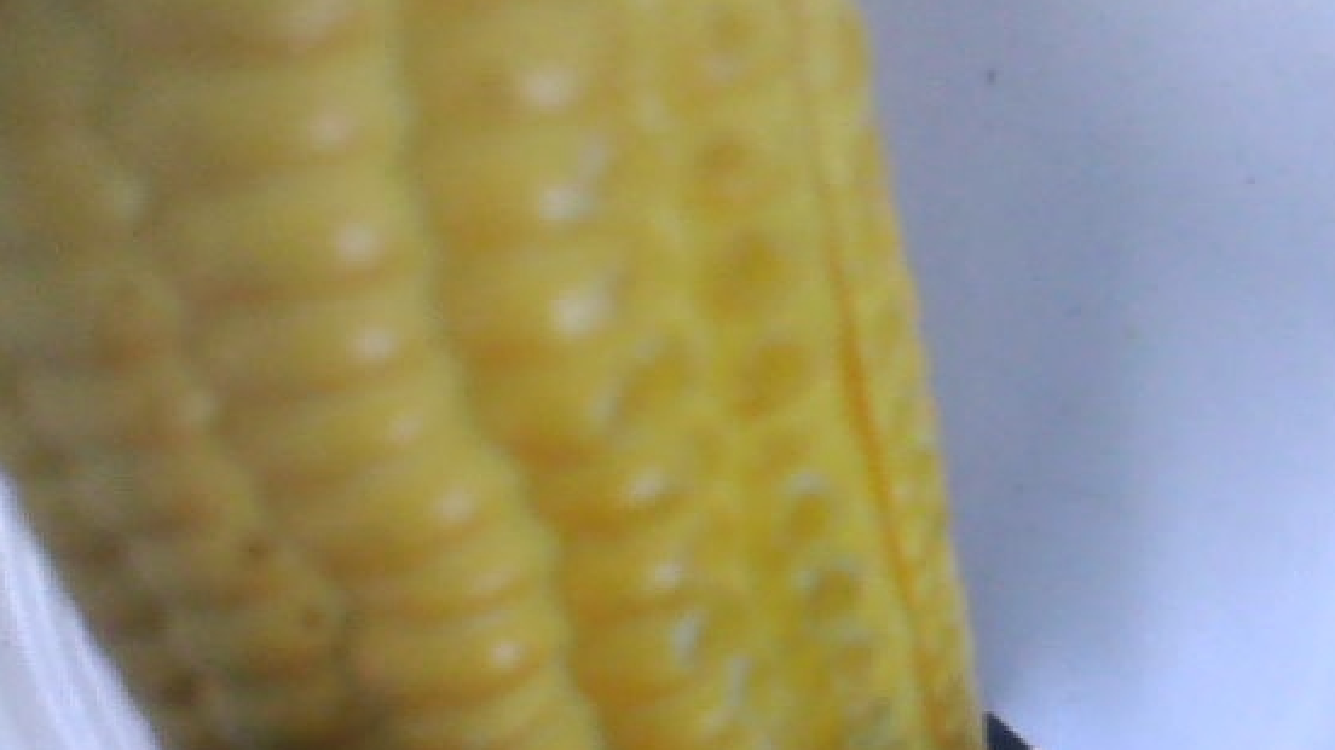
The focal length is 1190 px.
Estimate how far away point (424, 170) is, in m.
0.05
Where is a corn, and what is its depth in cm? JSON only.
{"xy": [562, 577], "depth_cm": 5.7}
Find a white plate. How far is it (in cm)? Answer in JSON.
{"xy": [1217, 405], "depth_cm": 11.5}
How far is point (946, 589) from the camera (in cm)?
7.7
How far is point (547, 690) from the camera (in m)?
0.06
